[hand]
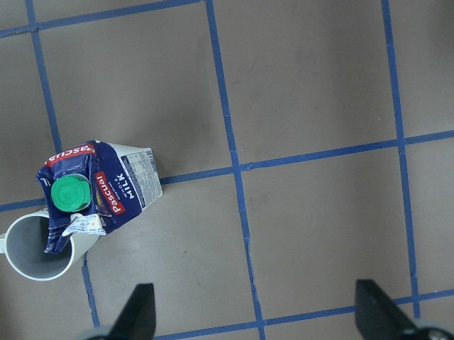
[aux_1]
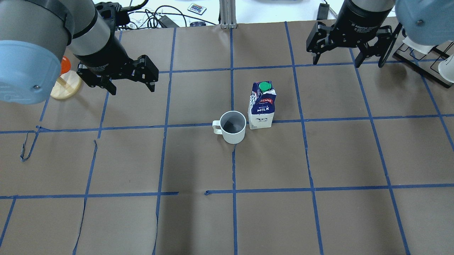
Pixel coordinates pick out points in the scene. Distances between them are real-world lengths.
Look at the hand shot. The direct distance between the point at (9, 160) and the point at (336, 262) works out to 500 mm.
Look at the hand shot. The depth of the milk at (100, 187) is 303 mm.
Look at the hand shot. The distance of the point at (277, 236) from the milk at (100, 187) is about 275 mm.
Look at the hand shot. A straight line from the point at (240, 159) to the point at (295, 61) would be 158 mm long.
